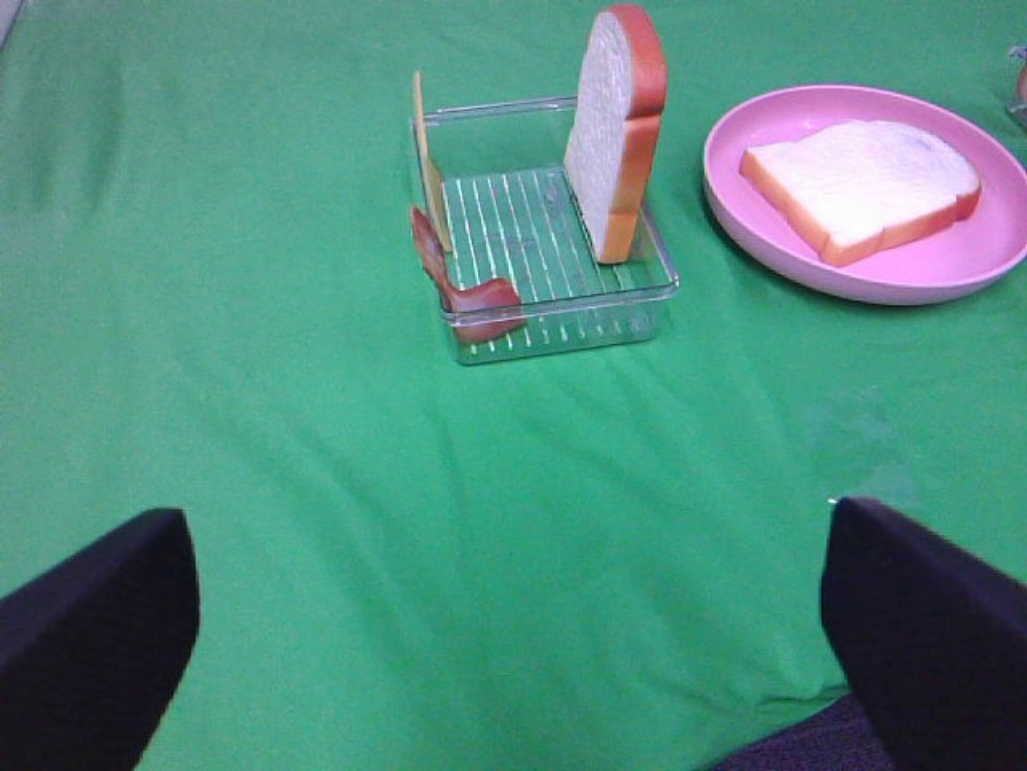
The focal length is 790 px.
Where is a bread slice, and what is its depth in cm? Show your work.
Pixel: (860, 188)
Endpoints: (781, 210), (964, 160)
Span in the image = sqrt((964 - 781)**2 + (210 - 160)**2) = 190 px
True span ~ 13.0 cm
Distance = focal length * true span / span in the image = 790 * 13.0 / 190 = 54.1 cm
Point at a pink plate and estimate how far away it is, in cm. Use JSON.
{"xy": [957, 261], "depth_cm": 50.8}
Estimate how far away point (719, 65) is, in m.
0.67
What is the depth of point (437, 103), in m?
0.64
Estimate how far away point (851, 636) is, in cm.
11.3
